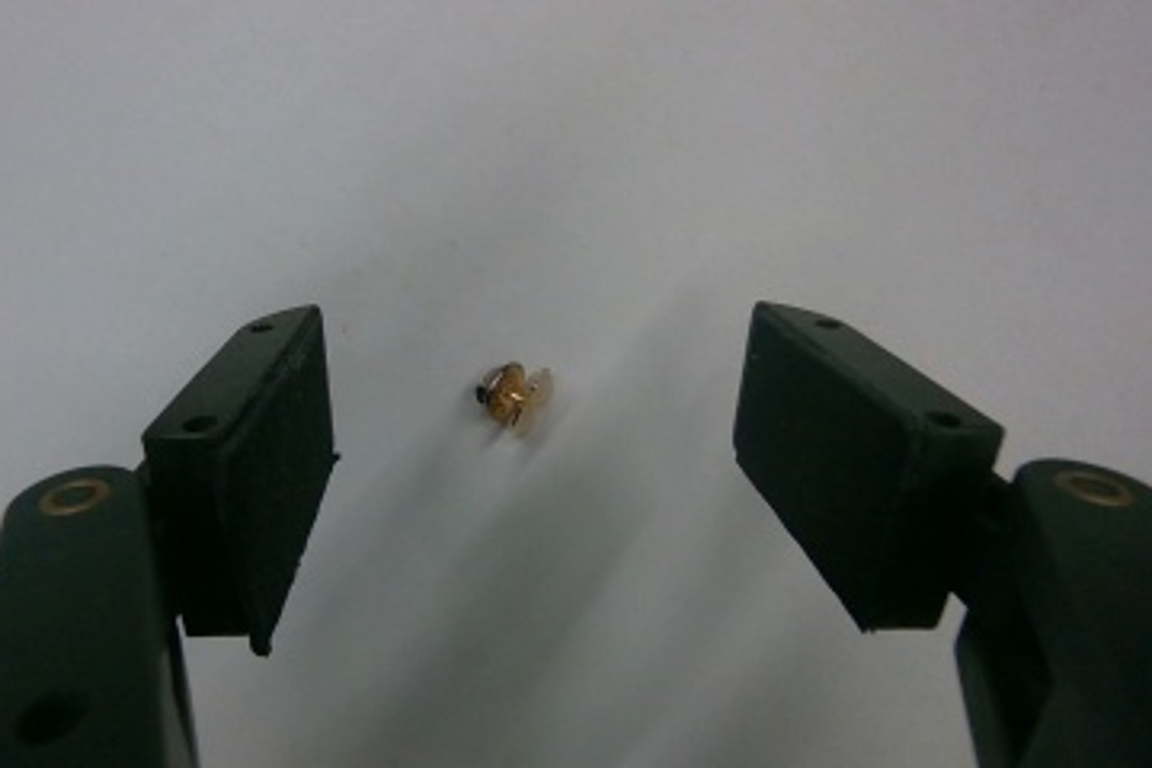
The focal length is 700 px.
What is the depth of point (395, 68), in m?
0.15
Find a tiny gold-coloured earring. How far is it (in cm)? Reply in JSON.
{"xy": [513, 392], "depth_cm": 12.8}
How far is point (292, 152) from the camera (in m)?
0.15
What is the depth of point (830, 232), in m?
0.14
